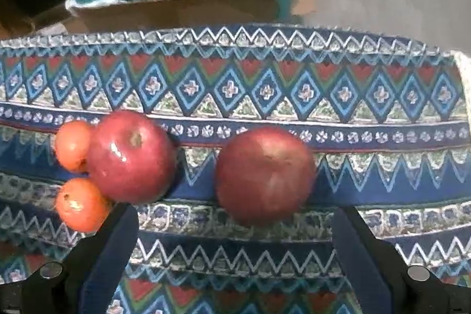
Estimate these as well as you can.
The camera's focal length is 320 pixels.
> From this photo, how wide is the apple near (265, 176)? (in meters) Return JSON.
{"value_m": 0.071}
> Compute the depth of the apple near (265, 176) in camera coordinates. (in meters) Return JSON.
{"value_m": 0.196}
